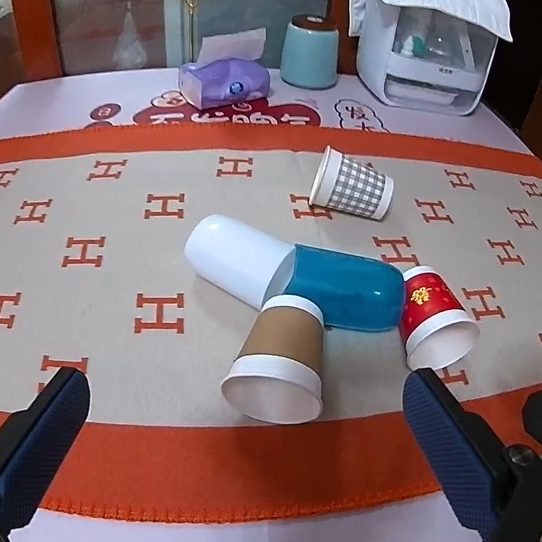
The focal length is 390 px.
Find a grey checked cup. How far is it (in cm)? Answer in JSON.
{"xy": [353, 193], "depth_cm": 40.8}
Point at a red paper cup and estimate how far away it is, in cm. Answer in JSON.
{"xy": [434, 318], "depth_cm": 28.1}
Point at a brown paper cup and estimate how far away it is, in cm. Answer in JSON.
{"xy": [277, 358], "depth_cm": 25.4}
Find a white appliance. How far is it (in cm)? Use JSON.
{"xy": [429, 39], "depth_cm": 56.5}
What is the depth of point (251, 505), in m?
0.242
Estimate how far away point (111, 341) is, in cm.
32.6
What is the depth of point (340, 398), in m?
0.300
